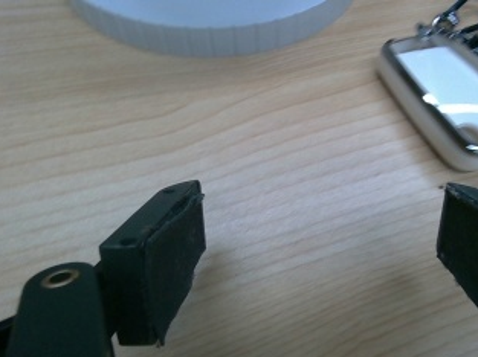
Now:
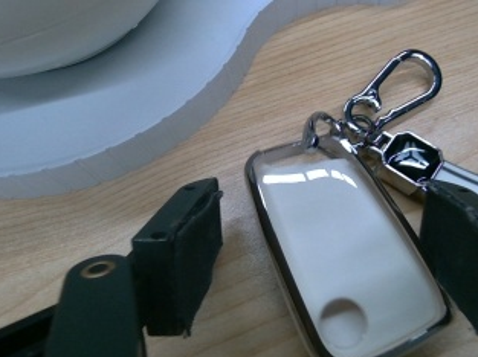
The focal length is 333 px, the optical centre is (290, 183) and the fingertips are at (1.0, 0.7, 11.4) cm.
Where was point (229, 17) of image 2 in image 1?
out of view
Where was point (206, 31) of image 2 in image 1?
out of view
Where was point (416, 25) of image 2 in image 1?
out of view
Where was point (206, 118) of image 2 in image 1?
[333, 19]
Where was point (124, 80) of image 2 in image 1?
out of view
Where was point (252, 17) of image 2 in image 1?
out of view
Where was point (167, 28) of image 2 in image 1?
out of view
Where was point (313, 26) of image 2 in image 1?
out of view
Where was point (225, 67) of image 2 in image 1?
out of view
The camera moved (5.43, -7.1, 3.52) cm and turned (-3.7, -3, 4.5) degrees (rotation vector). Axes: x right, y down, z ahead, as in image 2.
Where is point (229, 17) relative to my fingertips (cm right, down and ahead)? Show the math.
In image 1: out of view, so can't triangulate
Depth by eye ~ 13.4 cm
Right of the camera = (x - centre x) * depth / focal length = (229 - 290) * 13.4 / 333 = -2.5 cm
Down from the camera = (y - centre y) * depth / focal length = (17 - 183) * 13.4 / 333 = -6.7 cm
From the fingertips = (right, down, depth) - fingertips = (-2.5, -6.7, 13.4) - (1.0, 0.7, 11.4) = (-3.5, -7.4, 2.0) cm
Would closing now pinch that exact spot? no
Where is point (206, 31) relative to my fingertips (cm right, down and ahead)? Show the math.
In image 1: out of view, so can't triangulate
Depth by eye ~ 13.1 cm
Right of the camera = (x - centre x) * depth / focal length = (206 - 290) * 13.1 / 333 = -3.3 cm
Down from the camera = (y - centre y) * depth / focal length = (31 - 183) * 13.1 / 333 = -6.0 cm
From the fingertips = (right, down, depth) - fingertips = (-3.3, -6.0, 13.1) - (1.0, 0.7, 11.4) = (-4.3, -6.7, 1.7) cm
Would closing now pinch that exact spot? no
